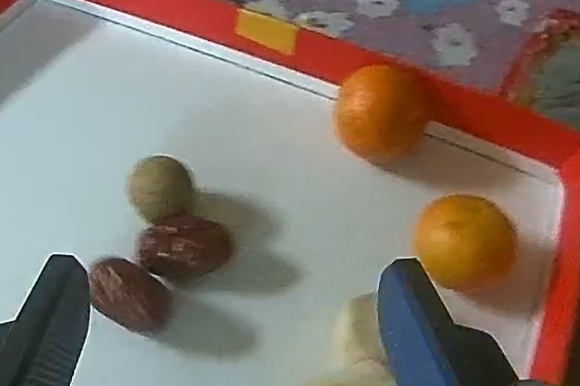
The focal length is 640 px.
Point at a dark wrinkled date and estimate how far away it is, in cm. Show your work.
Pixel: (184, 246)
Endpoints: (144, 267), (223, 227)
Size in the image = √((223 - 144)² + (267 - 227)²) = 89 px
Actual size ≈ 2.7 cm
Distance from the camera = focal length · actual size / size in the image = 640 · 2.7 / 89 = 19.4 cm
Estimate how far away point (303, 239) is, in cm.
20.9
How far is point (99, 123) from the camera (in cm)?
24.4
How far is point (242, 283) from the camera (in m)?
0.20
